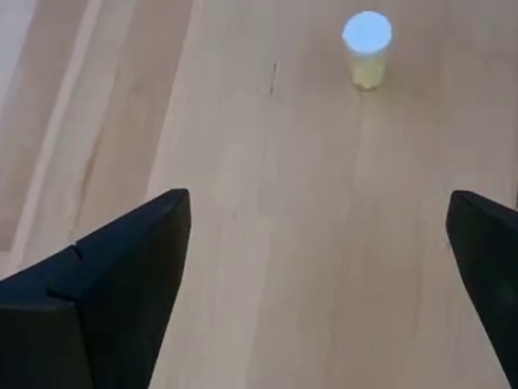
Query: Set the gripper width for the small bottle at column 367, row 28: how wide is it? (Unit: cm)
Result: 2.1
Query: how far away is the small bottle at column 367, row 28 from the camera in this shot
(Unit: cm)
Result: 25.4
